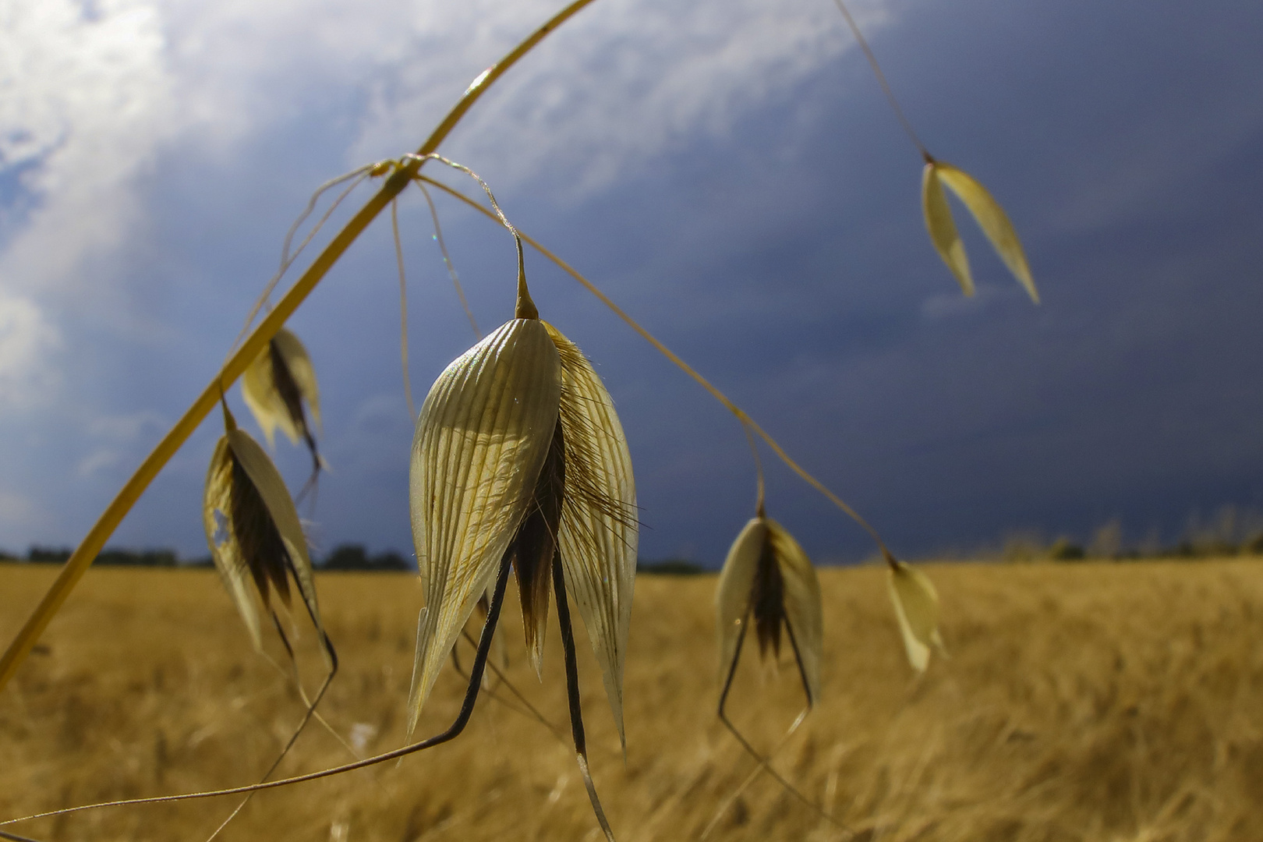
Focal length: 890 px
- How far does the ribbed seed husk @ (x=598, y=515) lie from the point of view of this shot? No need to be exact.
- About 5 cm.
